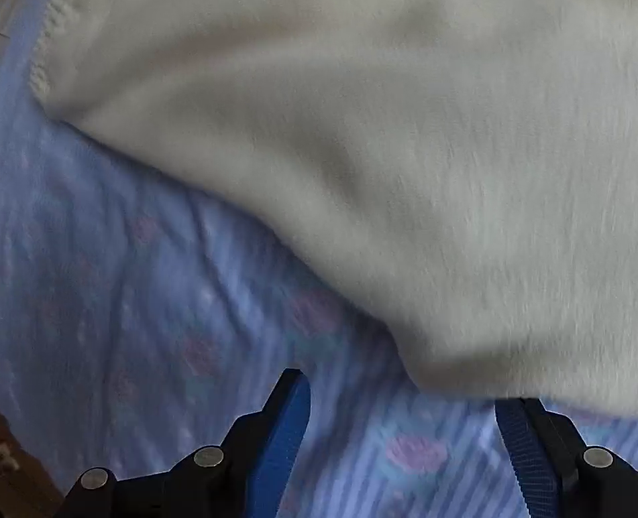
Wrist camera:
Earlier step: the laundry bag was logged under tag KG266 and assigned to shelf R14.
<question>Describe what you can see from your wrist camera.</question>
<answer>A large, soft-looking piece of pale fabric lies over another patterned cloth. My two gripper fingers reach in from the bottom of the view, and a bit of something brown shows at the lower left edge.</answer>
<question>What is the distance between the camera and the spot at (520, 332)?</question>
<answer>The spot at (520, 332) sits about 99 millimetres away.</answer>
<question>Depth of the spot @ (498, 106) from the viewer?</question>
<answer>About 101 millimetres from the camera.</answer>
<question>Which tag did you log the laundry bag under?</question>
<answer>The laundry bag was logged under tag KG266.</answer>
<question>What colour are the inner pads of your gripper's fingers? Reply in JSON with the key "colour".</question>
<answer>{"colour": "blue"}</answer>
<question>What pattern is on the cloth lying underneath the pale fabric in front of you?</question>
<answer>Stripes and pink flowers</answer>
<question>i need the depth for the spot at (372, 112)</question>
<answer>That's 118 millimetres.</answer>
